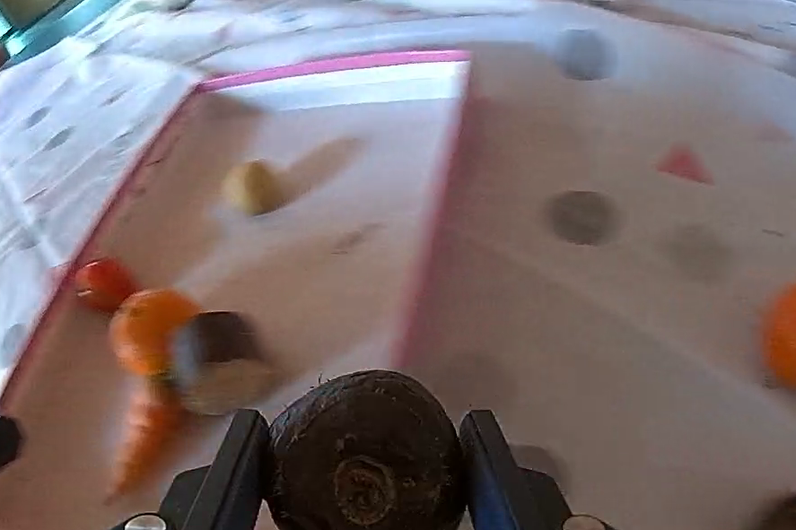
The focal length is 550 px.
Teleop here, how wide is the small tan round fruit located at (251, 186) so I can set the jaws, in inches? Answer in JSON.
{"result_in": 1.1}
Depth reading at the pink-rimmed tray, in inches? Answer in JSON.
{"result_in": 9.7}
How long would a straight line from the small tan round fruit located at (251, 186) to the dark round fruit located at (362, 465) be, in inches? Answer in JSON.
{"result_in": 7.7}
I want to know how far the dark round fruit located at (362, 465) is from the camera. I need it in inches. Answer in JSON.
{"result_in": 3.9}
